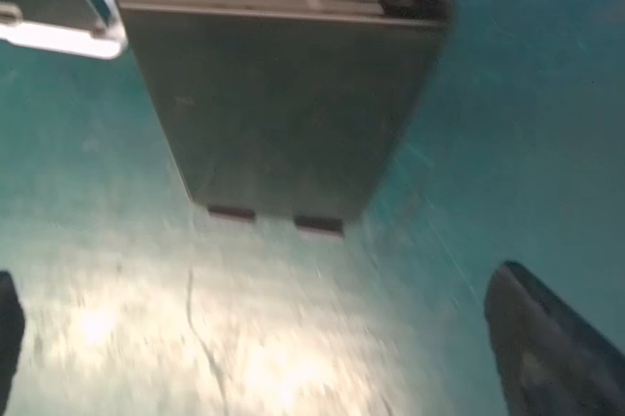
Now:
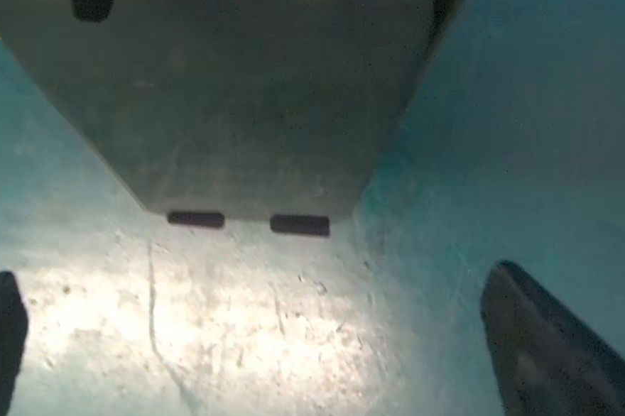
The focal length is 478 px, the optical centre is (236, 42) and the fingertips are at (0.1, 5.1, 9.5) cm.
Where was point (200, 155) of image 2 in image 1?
[235, 162]
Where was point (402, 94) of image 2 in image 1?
[402, 120]
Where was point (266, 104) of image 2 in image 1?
[292, 123]
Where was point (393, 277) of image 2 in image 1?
[396, 277]
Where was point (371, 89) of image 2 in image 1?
[383, 114]
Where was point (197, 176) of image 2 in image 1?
[232, 179]
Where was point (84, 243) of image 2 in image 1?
[136, 229]
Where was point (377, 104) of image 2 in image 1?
[386, 128]
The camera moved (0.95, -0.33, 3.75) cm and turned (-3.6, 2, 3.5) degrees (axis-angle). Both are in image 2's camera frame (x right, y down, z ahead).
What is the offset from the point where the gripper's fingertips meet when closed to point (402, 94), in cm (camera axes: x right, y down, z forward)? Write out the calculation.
Same point in image 1: (402, 120)
Lens distortion: small, but non-square pixels can throw off triangulation
Estimated depth ≈ 8.5 cm
Right of the camera = (x − centre x) × depth / focal length = (402 − 236) × 8.5 / 478 = 3.0 cm
Down from the camera = (y − centre y) × depth / focal length = (94 − 42) × 8.5 / 478 = 0.9 cm
Offset = (right, down, depth) − fingertips = (3.0, 0.9, 8.5) − (0.1, 5.1, 9.5) = (2.9, -4.2, -1.0) cm
Is that point where the fingertips would close? no
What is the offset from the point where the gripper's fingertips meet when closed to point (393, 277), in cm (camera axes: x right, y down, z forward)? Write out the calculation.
Same point in image 1: (396, 277)
Lens distortion: small
With the camera's turn undone = (396, 277) rotated by (3.6, -2, -3.5) degrees = (386, 229)
Parallax in y = 229 − 277 = -48 px
Pixels from centre = 229 − 42 = 187 px
Depth = (focal length × move down − pixels from centre × move ahead) / parallax = (478 × (-0.33) − 187 × 3.75) / (-48) = (-157.74 − 701.25) / (-48) = -858.99 / (-48) = 17.9 cm
Right of the camera ≈ 5.9 cm
Down from the camera ≈ 8.3 cm
Offset = (right, down, depth) − fingertips = (5.9, 8.3, 17.9) − (0.1, 5.1, 9.5) = (5.8, 3.2, 8.4) cm
Is that point where the fingertips would close? no
